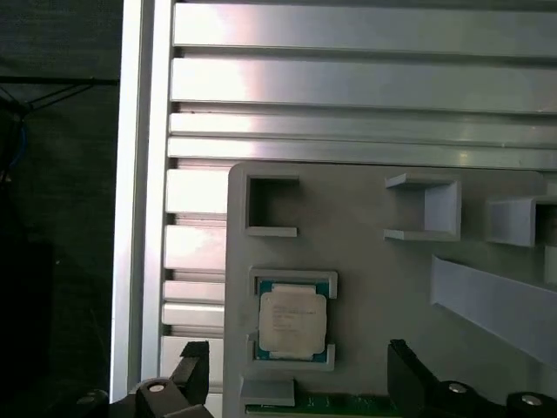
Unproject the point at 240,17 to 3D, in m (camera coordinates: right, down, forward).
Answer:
(-0.026, -0.139, 0.245)

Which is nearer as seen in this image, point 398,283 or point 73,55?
point 398,283

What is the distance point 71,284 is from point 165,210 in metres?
1.07

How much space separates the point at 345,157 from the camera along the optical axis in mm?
243

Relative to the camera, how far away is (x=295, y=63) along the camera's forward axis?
0.801 feet

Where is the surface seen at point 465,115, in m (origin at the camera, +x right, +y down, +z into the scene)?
(0.133, -0.069, 0.242)

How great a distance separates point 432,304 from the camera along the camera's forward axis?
0.771 ft

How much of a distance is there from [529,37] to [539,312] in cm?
20.5

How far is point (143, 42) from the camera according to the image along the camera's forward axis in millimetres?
247

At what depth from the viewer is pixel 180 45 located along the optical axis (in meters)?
0.25

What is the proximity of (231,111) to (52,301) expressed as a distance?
45.92 inches

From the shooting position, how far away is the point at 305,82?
0.800 ft

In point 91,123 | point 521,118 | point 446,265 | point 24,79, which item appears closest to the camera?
point 446,265

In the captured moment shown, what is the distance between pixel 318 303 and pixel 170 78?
18.8 centimetres

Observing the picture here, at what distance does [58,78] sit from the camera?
94.9 centimetres

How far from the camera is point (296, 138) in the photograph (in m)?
0.25

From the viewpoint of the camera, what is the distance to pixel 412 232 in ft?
0.65

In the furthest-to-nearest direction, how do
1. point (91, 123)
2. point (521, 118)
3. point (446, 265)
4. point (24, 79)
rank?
point (91, 123) > point (24, 79) > point (521, 118) > point (446, 265)

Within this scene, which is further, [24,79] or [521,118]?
[24,79]

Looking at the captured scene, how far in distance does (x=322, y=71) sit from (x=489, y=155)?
0.13 meters

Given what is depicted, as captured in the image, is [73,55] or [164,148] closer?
[164,148]

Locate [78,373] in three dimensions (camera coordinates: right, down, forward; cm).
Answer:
(-64.4, 52.2, 111.0)
